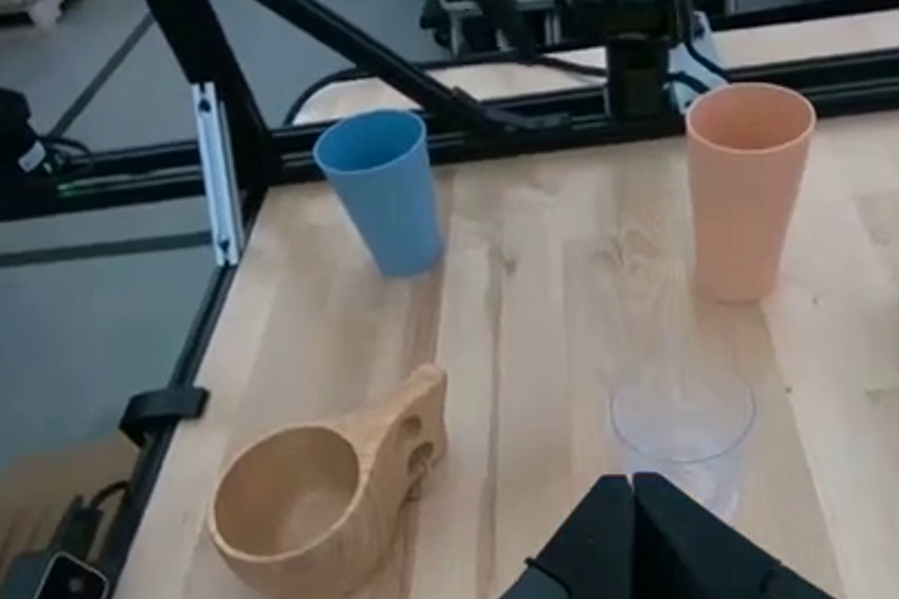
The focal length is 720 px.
To help someone find the orange cup seen at 755,119, should I tell them to look right of the blue cup seen at 399,239 in the image?
1. no 2. yes
2
With y measured upward from the image's bottom edge, which of the blue cup seen at 399,239 or the orange cup seen at 755,119 comes first when sorting by y ascending?
1. the blue cup 2. the orange cup
1
Of left or right, which half of the picture contains the orange cup seen at 755,119?
1. right 2. left
1
